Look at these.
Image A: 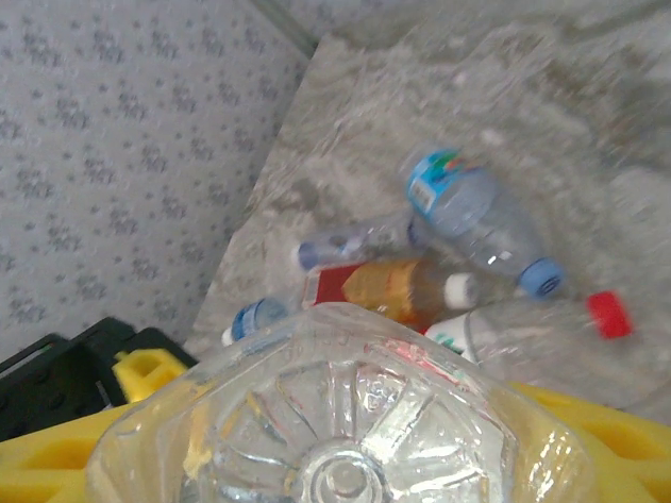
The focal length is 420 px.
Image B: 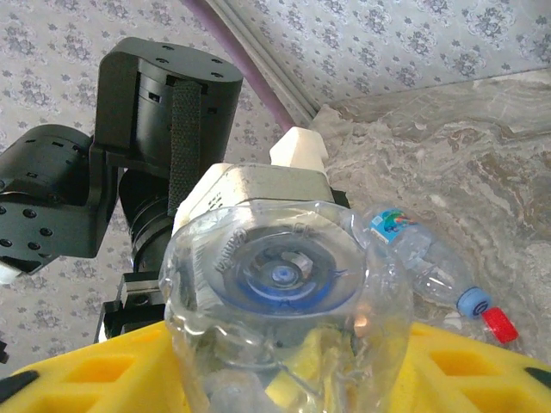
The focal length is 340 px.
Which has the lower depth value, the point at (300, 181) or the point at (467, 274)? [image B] The point at (300, 181)
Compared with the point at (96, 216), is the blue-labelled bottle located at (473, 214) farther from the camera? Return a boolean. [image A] False
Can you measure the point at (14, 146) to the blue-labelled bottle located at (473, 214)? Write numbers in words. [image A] Sixty-one centimetres
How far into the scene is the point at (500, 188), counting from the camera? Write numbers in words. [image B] Forty-four centimetres
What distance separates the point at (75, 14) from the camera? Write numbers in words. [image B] Sixty-one centimetres
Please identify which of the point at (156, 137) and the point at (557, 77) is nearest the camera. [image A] The point at (557, 77)
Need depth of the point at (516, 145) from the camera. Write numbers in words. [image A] Forty-two centimetres
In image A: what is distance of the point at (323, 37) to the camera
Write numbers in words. Eighty centimetres
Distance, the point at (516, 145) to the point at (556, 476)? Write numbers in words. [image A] Forty-one centimetres
